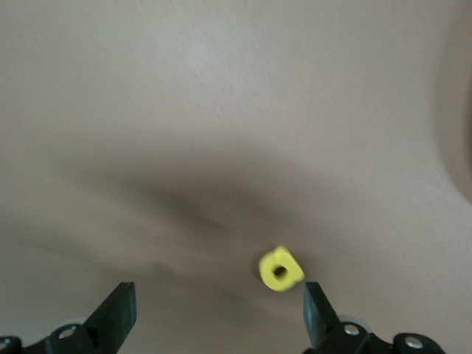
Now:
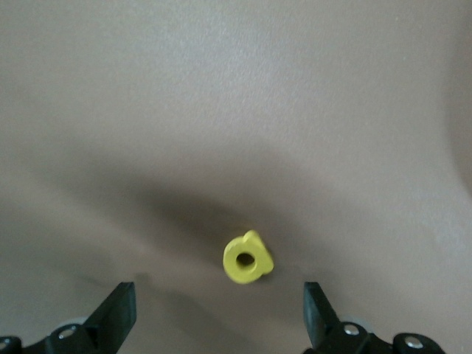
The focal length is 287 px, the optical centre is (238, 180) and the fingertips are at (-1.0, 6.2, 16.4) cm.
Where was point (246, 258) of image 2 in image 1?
[280, 269]
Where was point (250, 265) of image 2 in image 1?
[283, 275]
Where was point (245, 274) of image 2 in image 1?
[281, 283]
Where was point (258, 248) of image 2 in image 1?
[289, 260]
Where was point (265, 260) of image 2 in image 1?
[295, 270]
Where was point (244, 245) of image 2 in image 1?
[277, 260]
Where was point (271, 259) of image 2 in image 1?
[301, 267]
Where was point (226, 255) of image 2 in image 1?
[263, 269]
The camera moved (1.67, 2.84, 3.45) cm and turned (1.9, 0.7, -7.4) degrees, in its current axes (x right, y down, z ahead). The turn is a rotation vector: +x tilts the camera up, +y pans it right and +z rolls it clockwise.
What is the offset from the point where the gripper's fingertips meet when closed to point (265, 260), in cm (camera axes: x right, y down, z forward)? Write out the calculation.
Match in image 1: (295, 270)
Lens distortion: small
With the camera's turn undone = (295, 270) rotated by (-1.9, -0.7, 7.4) degrees = (279, 287)
Disparity in y = 287 - 260 = 27 px
Pixels from centre = 287 - 180 = 107 px
Depth = (focal length × move down - pixels from centre × move ahead) / disparity = (287 × 2.84 - 107 × 3.45) / 27 = (815.08 - 369.15) / 27 = 445.93 / 27 = 16.5 cm
Right of the camera = (x - centre x) × depth / focal length = (265 - 238) × 16.5 / 287 = 1.6 cm
Down from the camera = (y - centre y) × depth / focal length = (260 - 180) × 16.5 / 287 = 4.6 cm
Offset = (right, down, depth) - fingertips = (1.6, 4.6, 16.5) - (-1.0, 6.2, 16.4) = (2.6, -1.6, 0.1) cm
Would closing now pinch that exact spot? maybe
